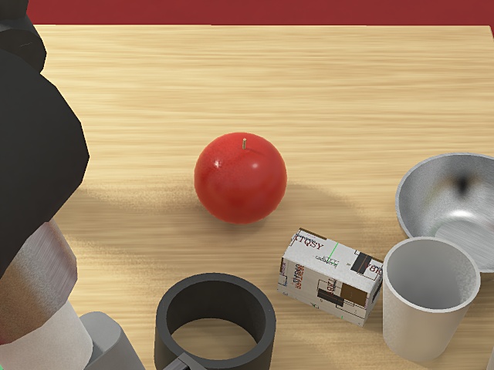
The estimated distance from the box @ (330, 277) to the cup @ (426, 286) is eight centimetres.
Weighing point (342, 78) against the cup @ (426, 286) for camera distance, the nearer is the cup @ (426, 286).
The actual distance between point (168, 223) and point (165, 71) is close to nineteen centimetres.
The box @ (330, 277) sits one hundred seventeen centimetres from the camera.
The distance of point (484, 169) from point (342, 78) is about nineteen centimetres.
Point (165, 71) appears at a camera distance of one hundred thirty-eight centimetres.
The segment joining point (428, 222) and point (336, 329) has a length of fourteen centimetres.
